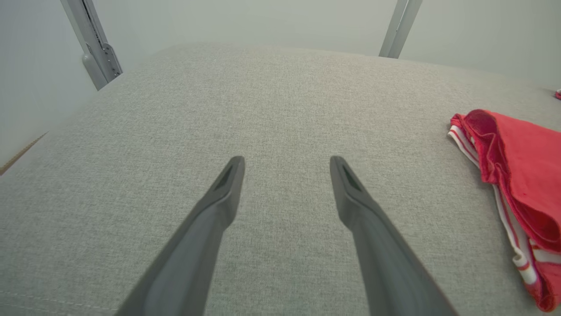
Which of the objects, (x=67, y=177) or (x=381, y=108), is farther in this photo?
(x=381, y=108)

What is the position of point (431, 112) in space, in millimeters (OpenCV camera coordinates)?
(200, -51, 277)

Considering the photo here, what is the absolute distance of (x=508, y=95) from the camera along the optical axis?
0.343 m

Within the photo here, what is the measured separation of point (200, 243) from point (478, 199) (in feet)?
0.803

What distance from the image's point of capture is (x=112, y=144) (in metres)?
0.211

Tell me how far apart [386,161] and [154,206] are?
21.6 centimetres

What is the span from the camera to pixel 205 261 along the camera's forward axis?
0.215ft

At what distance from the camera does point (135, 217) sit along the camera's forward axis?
164mm

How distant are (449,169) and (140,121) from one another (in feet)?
1.094

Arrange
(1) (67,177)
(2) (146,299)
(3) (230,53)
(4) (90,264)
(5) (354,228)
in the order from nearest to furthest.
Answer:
1. (2) (146,299)
2. (5) (354,228)
3. (4) (90,264)
4. (1) (67,177)
5. (3) (230,53)

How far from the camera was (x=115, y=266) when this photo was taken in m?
0.146

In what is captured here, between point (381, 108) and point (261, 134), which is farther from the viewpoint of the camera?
point (381, 108)

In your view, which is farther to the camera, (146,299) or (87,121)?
(87,121)

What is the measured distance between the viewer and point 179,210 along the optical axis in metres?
0.170

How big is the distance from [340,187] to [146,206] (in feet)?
0.520

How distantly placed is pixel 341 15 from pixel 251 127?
629 mm

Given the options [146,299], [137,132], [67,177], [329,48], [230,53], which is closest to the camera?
[146,299]

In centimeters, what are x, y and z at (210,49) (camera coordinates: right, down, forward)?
(-13.3, -19.5, 40.8)

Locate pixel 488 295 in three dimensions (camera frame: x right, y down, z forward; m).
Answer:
(0.158, 0.109, 0.150)

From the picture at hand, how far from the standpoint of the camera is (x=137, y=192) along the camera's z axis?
177mm

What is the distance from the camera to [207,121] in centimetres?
23.9

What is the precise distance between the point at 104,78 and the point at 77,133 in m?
0.655

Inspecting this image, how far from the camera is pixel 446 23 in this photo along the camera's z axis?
65.8 centimetres
